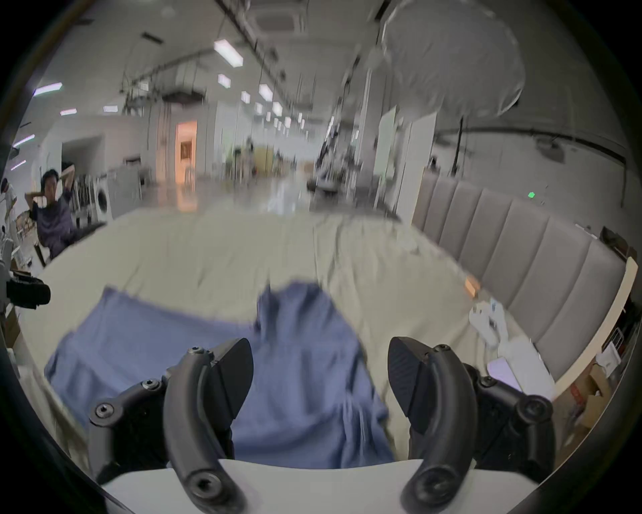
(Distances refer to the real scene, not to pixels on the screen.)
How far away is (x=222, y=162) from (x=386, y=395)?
7420 millimetres

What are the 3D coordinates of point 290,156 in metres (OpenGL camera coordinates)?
(-1.160, 3.786, -6.407)

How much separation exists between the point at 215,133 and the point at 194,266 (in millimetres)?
7350

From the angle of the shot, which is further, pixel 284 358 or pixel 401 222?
pixel 401 222

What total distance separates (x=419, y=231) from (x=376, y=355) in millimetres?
861

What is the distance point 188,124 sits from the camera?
4722mm

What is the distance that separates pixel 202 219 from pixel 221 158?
21.903ft

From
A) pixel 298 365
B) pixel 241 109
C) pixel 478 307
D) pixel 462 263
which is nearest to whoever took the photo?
pixel 298 365

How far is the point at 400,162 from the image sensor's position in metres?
3.177

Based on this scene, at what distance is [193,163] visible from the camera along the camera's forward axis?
5421mm

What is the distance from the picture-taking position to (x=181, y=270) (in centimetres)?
44.0

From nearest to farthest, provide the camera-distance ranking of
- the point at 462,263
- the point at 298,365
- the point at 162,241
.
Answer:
1. the point at 298,365
2. the point at 162,241
3. the point at 462,263

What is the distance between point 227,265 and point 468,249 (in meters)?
0.866

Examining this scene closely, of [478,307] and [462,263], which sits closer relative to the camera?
[478,307]

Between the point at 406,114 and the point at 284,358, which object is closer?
the point at 284,358

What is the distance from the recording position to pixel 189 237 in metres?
0.627

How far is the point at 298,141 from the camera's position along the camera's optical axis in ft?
20.475

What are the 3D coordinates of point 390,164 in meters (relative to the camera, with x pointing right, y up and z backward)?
(1.369, 1.836, -3.329)

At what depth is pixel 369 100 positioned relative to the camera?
4356mm

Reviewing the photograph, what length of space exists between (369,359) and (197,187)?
6.142m

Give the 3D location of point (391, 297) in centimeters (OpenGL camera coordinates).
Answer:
(17.8, -10.2, -45.9)

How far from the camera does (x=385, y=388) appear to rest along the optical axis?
24.7 centimetres

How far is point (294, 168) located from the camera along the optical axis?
6563 millimetres
